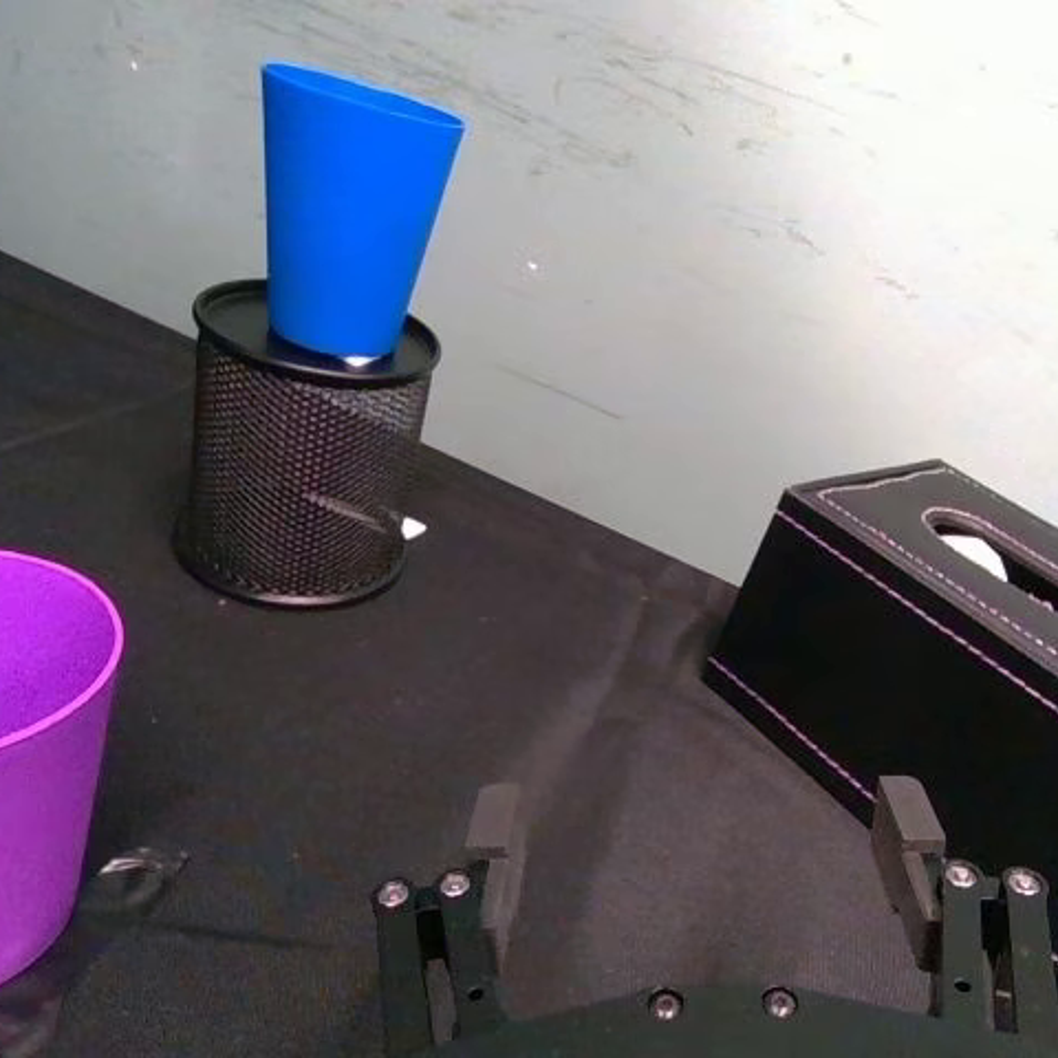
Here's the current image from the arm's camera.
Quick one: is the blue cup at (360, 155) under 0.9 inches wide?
nope
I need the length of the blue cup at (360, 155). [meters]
0.093 meters
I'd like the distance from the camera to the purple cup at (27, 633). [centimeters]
19.4 centimeters
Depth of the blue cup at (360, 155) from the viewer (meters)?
0.259 meters
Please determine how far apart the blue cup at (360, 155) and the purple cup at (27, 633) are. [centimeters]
16.1 centimeters
